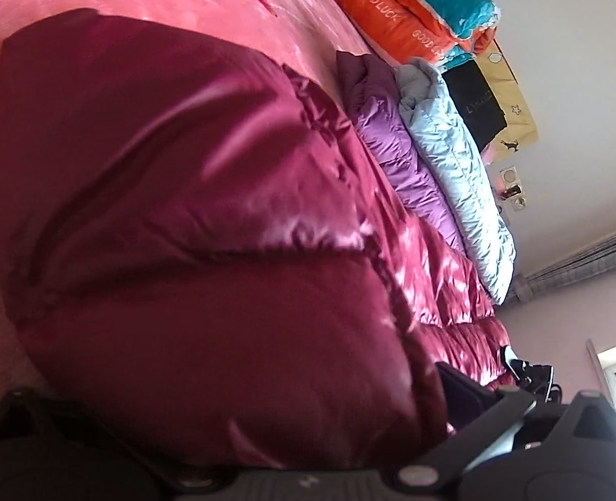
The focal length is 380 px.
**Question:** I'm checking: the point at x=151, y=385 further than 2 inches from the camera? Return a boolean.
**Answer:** true

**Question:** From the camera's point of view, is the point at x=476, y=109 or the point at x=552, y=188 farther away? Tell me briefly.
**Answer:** The point at x=552, y=188 is more distant.

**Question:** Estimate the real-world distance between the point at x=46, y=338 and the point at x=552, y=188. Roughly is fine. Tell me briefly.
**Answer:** My estimate is 82 inches.

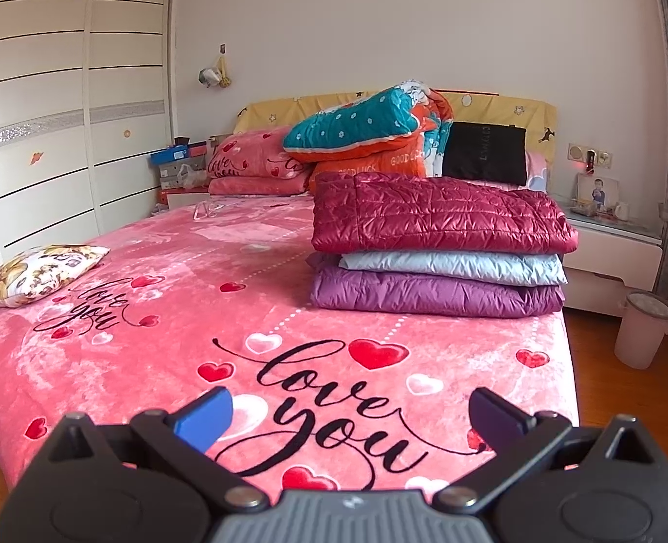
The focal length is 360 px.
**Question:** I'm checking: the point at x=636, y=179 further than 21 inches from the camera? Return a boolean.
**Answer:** true

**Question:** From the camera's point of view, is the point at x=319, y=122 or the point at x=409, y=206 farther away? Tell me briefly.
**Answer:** The point at x=319, y=122 is more distant.

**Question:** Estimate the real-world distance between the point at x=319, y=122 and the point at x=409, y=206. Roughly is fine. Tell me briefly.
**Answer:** My estimate is 40 inches.

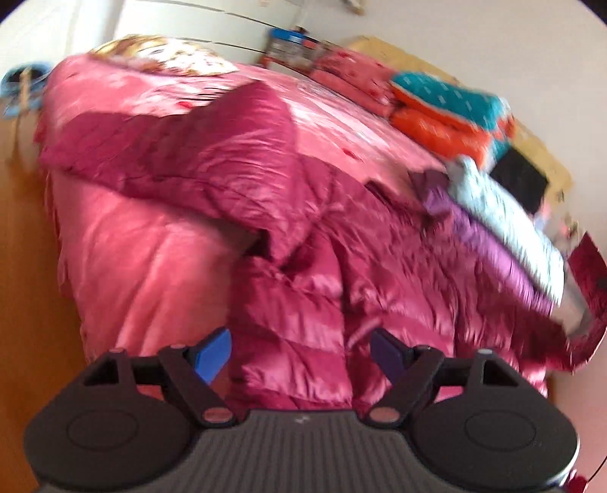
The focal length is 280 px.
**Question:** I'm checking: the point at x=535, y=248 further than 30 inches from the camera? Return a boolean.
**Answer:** false

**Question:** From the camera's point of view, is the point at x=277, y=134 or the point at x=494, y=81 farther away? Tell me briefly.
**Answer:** The point at x=494, y=81 is more distant.

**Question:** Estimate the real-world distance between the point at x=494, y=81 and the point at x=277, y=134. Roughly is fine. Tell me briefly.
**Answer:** My estimate is 76 inches.

